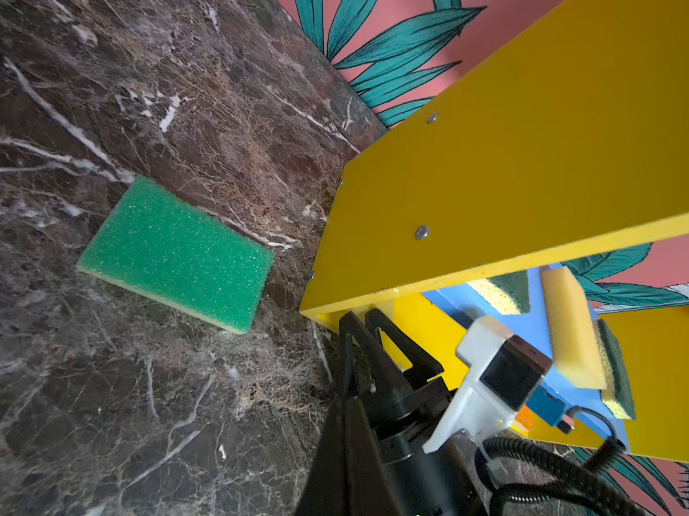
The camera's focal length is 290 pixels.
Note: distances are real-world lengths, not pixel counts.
The direct distance between pixel (288, 468) and pixel (397, 376) works out to 122 mm.
The green sponge near (175, 253) appears at a camera distance of 205 mm.
From the look of it, pixel (249, 425) is 232 mm from the camera.
The estimated depth of pixel (288, 468) from the camera is 244 mm.
The range from the camera to the table near (51, 402) is 164 mm.
distance from the green sponge near (175, 253) to the table near (51, 402) is roughly 100 mm
Pixel (355, 226) lies at roughly 284 mm from the camera.
From the lens, pixel (397, 376) is about 212 mm away.
